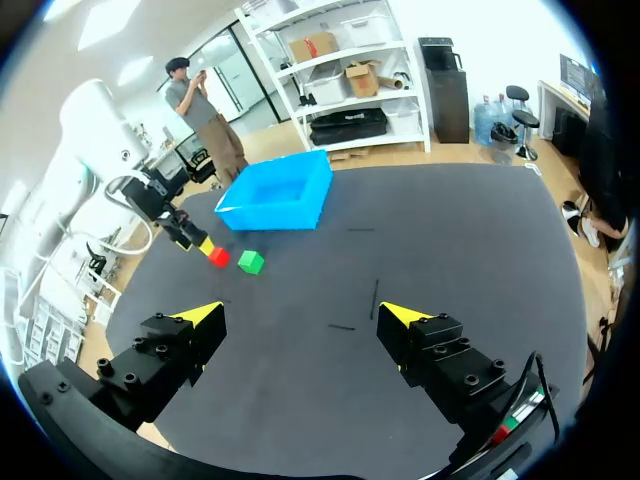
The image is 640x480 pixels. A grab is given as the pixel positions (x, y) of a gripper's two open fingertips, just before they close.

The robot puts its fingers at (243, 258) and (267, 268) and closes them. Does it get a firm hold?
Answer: Yes

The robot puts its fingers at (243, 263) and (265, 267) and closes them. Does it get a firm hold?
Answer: Yes

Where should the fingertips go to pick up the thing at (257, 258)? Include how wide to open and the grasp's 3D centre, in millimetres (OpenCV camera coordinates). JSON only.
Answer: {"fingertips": [[247, 278], [261, 252]], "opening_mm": 57, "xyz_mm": [-98, 59, 374]}

